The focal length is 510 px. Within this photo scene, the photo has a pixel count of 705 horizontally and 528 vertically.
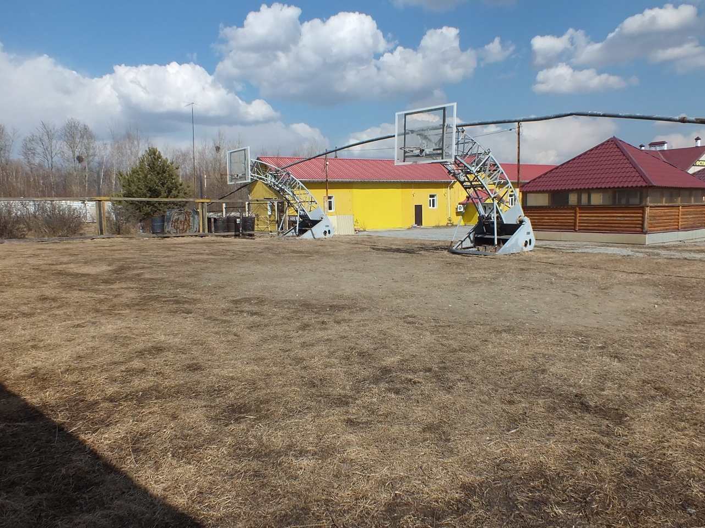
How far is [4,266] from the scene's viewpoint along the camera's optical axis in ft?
42.9

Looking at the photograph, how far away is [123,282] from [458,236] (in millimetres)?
20867

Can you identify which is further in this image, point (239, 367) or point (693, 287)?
point (693, 287)

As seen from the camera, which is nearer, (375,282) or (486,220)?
(375,282)

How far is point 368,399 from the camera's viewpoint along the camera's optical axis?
4.46 metres

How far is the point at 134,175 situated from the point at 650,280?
27774mm

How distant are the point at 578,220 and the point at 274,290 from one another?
59.0ft

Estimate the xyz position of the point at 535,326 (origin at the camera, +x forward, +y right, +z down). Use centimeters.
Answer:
(703, 256, 88)

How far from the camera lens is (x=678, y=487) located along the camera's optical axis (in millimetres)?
3055

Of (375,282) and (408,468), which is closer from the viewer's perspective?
(408,468)

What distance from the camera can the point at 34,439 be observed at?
371 centimetres

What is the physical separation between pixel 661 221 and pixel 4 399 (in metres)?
23.8

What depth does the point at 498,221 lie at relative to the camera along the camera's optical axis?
1836 centimetres

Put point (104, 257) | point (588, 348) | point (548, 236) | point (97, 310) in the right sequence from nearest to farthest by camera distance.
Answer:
point (588, 348)
point (97, 310)
point (104, 257)
point (548, 236)

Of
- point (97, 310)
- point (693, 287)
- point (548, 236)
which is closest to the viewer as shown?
point (97, 310)

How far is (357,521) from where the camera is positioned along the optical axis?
280cm

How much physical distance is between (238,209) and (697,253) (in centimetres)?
2739

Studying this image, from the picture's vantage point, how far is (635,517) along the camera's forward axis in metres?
2.79

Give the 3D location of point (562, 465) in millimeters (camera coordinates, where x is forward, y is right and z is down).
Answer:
(3341, 1393, 1338)

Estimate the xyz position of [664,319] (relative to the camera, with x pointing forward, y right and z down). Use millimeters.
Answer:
(7398, 4624, 828)

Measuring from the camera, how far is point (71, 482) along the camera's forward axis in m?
3.19

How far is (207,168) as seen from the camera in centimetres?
6351

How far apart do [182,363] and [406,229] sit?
108 ft
